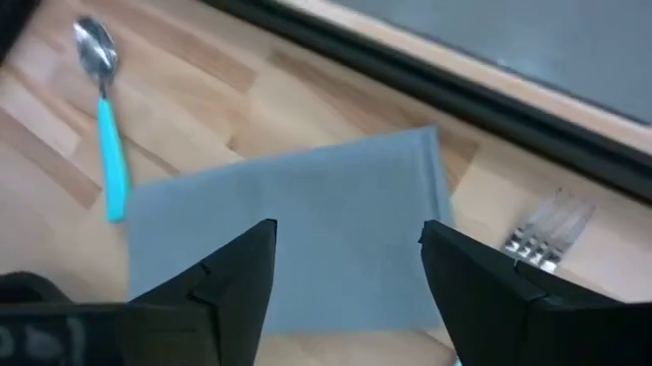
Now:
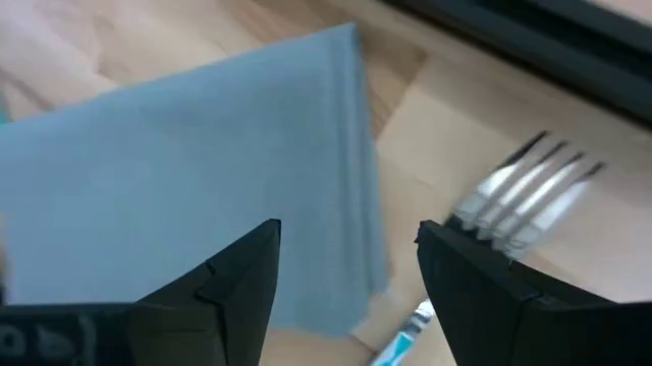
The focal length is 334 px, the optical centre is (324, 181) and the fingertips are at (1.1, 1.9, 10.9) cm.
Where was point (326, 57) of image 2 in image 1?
[414, 146]
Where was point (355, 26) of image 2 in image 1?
[436, 129]
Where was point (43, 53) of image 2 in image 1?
[178, 133]
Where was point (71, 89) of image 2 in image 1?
[201, 161]
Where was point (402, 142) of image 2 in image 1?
[468, 199]
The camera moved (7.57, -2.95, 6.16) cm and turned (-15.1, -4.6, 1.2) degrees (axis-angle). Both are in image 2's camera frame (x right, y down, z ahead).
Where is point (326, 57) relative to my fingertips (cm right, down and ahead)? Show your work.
In image 1: (414, 146)
Lens distortion: small
Without the rotation = (414, 146) rotated by (15.1, 4.6, -1.2) degrees = (449, 48)
Parallax in x = 449 − 326 = 123 px
Pixels from centre = 449 − 324 = 125 px
Depth = (focal length × move right − pixels from centre × move ahead) / parallax = (334 × 7.57 − 125 × 6.16) / 123 = (2528.38 − 770) / 123 = 1758.38 / 123 = 14.3 cm
Right of the camera = (x − centre x) × depth / focal length = (326 − 324) × 14.3 / 334 = 0.1 cm
Down from the camera = (y − centre y) × depth / focal length = (57 − 181) × 14.3 / 334 = -5.3 cm
Offset = (right, down, depth) − fingertips = (0.1, -5.3, 14.3) − (1.1, 1.9, 10.9) = (-1.0, -7.2, 3.4) cm
Would closing now pinch that exact spot? no
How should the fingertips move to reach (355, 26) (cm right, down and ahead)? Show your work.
In image 1: (436, 129)
Lens distortion: small
Without the rotation = (436, 129) rotated by (15.1, 4.6, -1.2) degrees = (476, 26)
Parallax in x = 476 − 355 = 121 px
Pixels from centre = 476 − 324 = 152 px
Depth = (focal length × move right − pixels from centre × move ahead) / parallax = (334 × 7.57 − 152 × 6.16) / 121 = (2528.38 − 936.32) / 121 = 1592.06 / 121 = 13.2 cm
Right of the camera = (x − centre x) × depth / focal length = (355 − 324) × 13.2 / 334 = 1.2 cm
Down from the camera = (y − centre y) × depth / focal length = (26 − 181) × 13.2 / 334 = -6.1 cm
Offset = (right, down, depth) − fingertips = (1.2, -6.1, 13.2) − (1.1, 1.9, 10.9) = (0.1, -8.0, 2.3) cm
Would closing now pinch that exact spot? no
